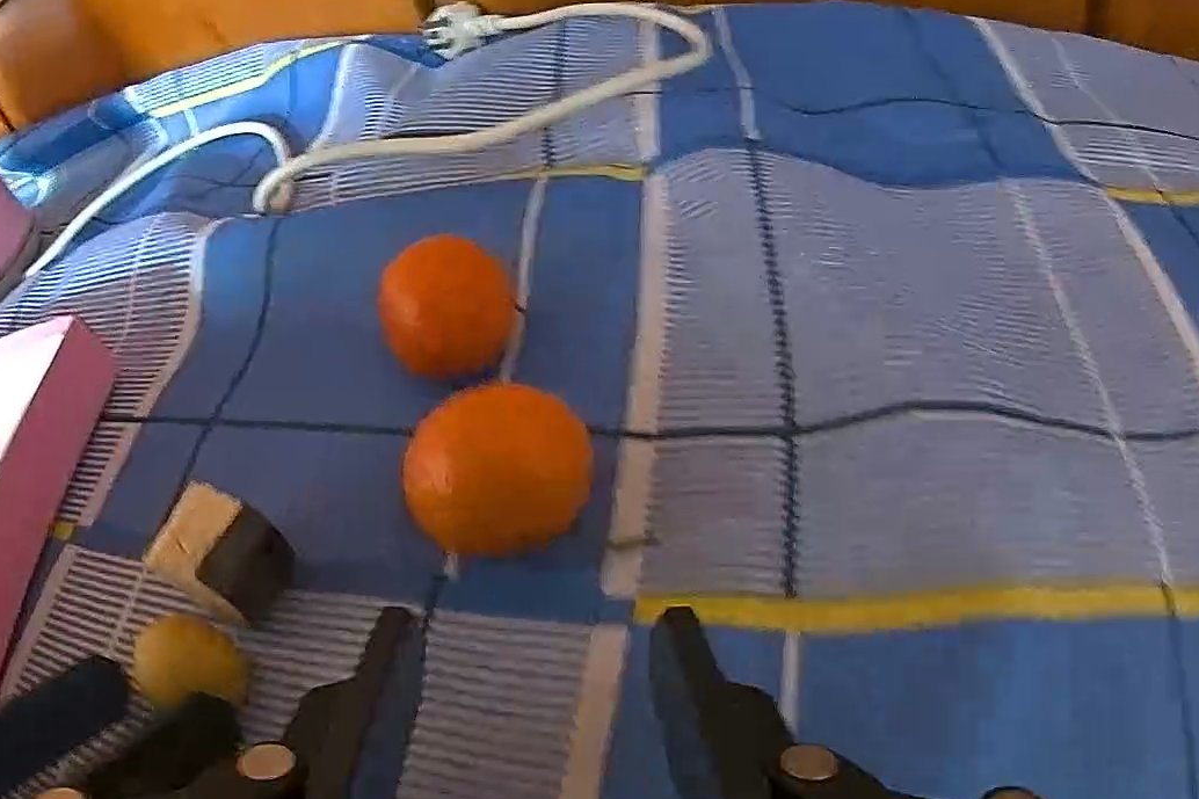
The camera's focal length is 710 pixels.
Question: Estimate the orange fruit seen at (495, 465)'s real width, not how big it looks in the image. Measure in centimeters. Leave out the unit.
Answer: 4.0

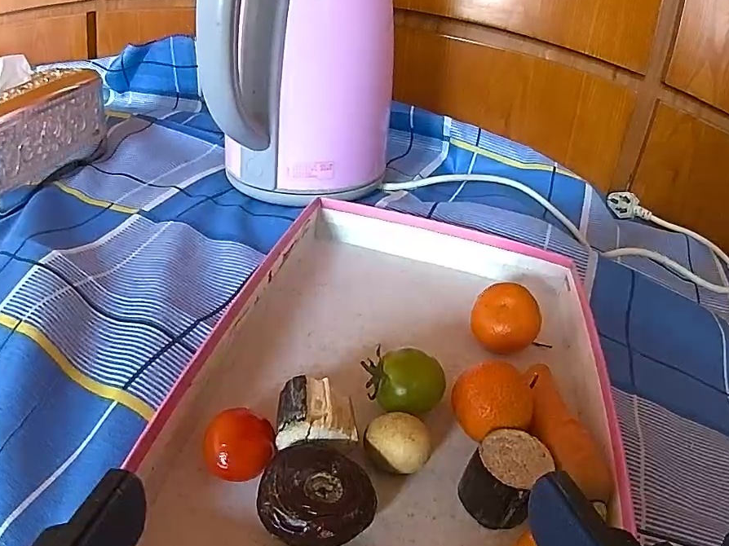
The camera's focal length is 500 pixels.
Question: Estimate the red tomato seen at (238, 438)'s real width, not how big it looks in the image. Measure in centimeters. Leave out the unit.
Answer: 2.7

